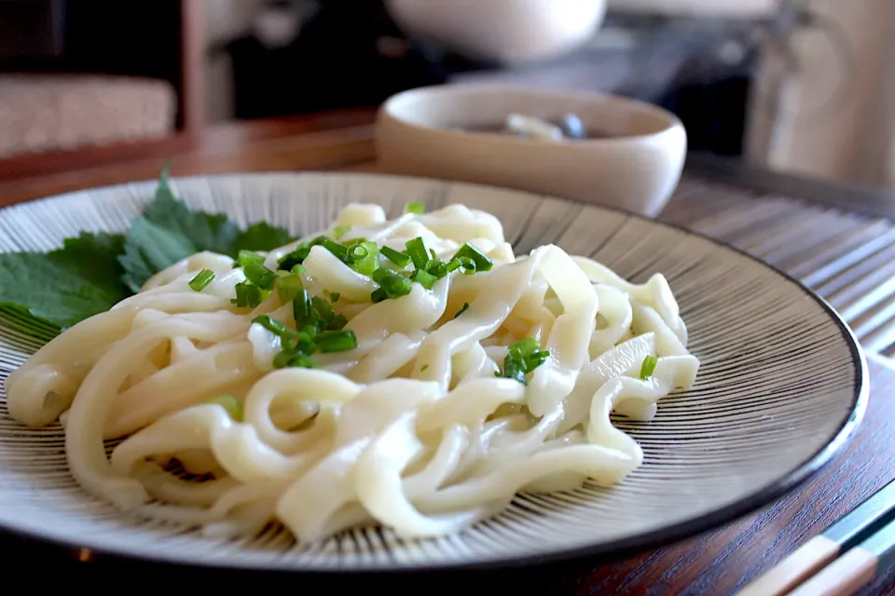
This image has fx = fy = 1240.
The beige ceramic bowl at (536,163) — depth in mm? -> 450 mm
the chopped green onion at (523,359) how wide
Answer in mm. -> 9 mm
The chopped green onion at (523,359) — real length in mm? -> 13 mm
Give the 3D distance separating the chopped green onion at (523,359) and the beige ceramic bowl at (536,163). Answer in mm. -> 130 mm
